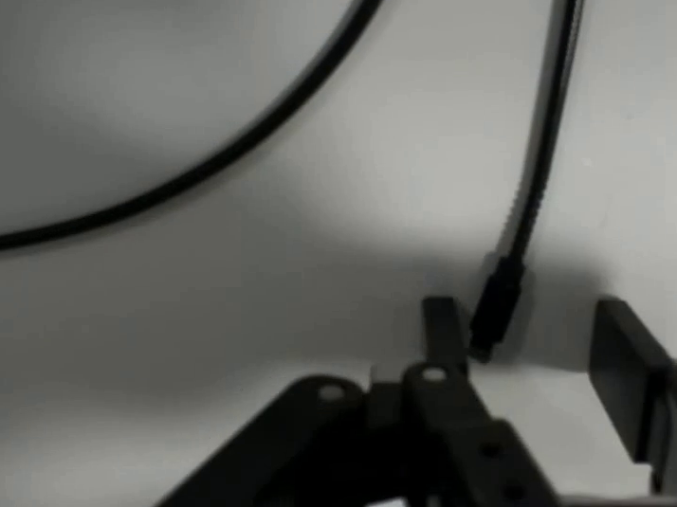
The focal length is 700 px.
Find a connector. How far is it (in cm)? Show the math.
Pixel: (503, 286)
Edges: (476, 359), (514, 258)
Span in the image = sqrt((514 - 476)^2 + (359 - 258)^2) = 108 px
Real span ≈ 2.6 cm
Distance from the camera = focal length * real span / span in the image = 700 * 2.6 / 108 = 16.9 cm
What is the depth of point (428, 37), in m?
0.144
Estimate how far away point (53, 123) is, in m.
0.149
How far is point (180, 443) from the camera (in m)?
0.182
